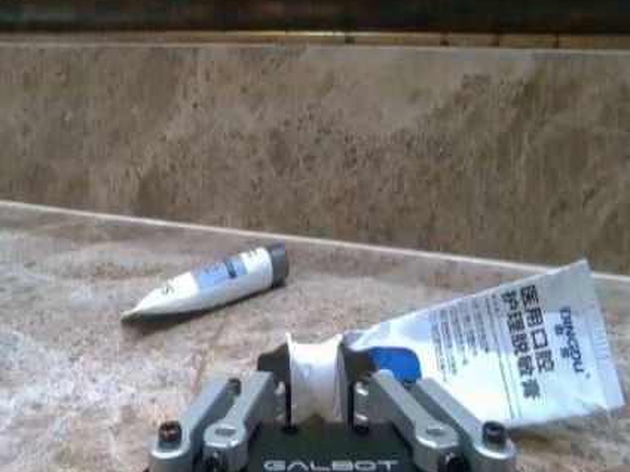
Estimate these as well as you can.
[INFO] more distant: the white-blue tube at x=497, y=348 or the spot at x=182, y=318: The spot at x=182, y=318
[INFO] distance from camera to the spot at x=384, y=135: 380 millimetres
[INFO] the spot at x=617, y=220/the spot at x=575, y=282 farther from lens: The spot at x=617, y=220
[INFO] the spot at x=629, y=340 camera distance: 302 millimetres
[INFO] the spot at x=63, y=443 depth from viewpoint: 222 millimetres
[INFO] the spot at x=592, y=431 z distance from camera: 240 millimetres
[INFO] est. distance the spot at x=575, y=282 to the white-blue tube at x=497, y=348: 44 millimetres
[INFO] distance between the spot at x=182, y=318 and the spot at x=63, y=443: 100 millimetres
